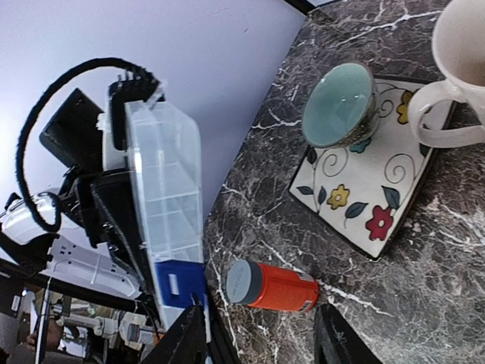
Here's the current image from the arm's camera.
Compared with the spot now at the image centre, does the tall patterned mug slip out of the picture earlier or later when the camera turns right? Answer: Later
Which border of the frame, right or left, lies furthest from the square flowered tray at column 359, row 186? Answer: Left
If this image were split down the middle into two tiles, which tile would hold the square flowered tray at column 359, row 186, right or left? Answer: Right
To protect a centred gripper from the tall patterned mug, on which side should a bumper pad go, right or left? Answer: Right
